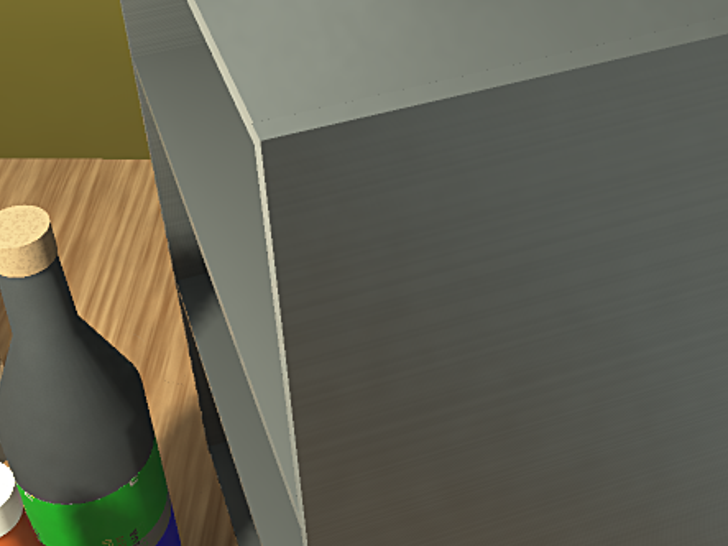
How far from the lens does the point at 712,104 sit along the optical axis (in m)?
0.302

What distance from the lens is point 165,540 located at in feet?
2.118

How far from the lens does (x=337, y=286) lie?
29.9cm

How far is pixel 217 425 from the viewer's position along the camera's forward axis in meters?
0.780

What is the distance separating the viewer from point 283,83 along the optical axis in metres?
0.280

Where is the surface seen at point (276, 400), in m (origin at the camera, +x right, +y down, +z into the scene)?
(-0.031, 0.045, 0.409)

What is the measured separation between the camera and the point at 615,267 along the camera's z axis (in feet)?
1.083

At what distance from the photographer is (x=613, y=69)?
0.283 meters

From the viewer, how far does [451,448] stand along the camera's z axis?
14.14 inches

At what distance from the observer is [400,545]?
1.259ft
